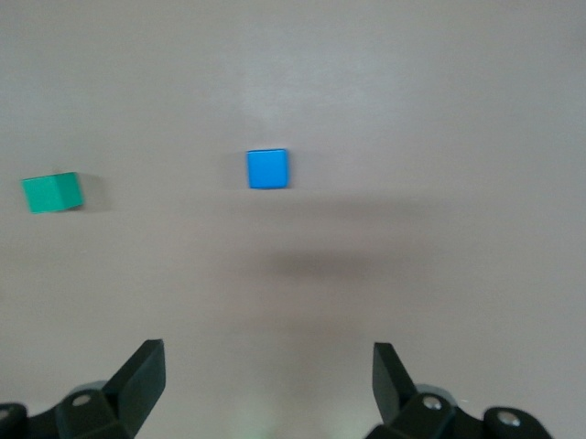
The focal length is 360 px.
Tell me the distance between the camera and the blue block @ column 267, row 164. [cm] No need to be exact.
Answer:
About 46 centimeters
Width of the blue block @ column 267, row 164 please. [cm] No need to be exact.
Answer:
About 5 centimeters
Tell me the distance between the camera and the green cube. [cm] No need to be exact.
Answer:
About 49 centimeters
